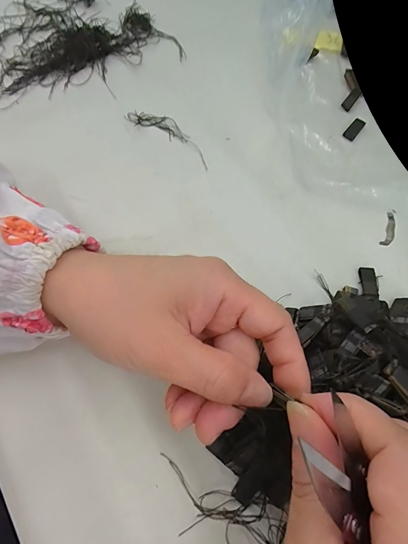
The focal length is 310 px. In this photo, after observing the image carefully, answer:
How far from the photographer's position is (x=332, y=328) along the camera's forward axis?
179 mm

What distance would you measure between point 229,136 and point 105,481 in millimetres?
259

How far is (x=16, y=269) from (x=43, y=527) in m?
0.134

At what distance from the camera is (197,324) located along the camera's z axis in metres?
0.136

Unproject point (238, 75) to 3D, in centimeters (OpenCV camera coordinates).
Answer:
(3.2, -18.2, 28.8)

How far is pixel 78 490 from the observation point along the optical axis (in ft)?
0.539

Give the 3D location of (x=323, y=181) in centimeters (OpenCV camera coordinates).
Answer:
(9.5, -7.2, 24.8)

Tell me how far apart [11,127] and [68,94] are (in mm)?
56

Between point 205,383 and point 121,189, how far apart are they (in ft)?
0.560

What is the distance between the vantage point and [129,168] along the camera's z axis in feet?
0.798

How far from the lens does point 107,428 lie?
17.5cm

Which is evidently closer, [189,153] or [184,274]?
[184,274]

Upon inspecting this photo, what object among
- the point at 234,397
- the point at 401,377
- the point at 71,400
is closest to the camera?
the point at 234,397

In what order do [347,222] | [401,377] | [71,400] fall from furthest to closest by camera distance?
[347,222] → [71,400] → [401,377]

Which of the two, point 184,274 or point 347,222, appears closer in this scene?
point 184,274

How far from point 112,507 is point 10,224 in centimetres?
15.1

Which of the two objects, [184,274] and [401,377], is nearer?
[184,274]

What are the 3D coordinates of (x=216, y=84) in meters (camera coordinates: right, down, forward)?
(0.012, -0.175, 0.289)

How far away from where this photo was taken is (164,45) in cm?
30.6

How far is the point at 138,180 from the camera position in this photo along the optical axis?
243 millimetres

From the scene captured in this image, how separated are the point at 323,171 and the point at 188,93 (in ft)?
0.467

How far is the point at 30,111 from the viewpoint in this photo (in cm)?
26.0

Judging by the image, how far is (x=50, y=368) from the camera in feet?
0.605
